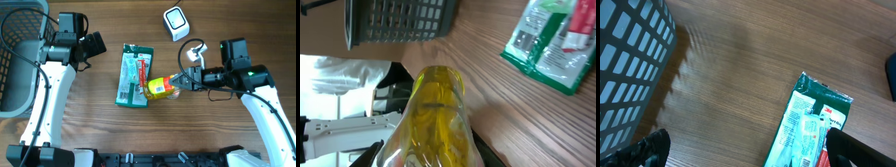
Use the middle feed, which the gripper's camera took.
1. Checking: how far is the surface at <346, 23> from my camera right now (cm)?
45.7cm
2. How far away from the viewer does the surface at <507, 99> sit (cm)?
40.6cm
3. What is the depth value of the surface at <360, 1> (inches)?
16.0in
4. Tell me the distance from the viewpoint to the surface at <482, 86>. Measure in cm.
46.7cm
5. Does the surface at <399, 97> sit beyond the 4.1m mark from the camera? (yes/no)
no
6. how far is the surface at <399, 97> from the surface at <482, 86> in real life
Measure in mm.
2447mm
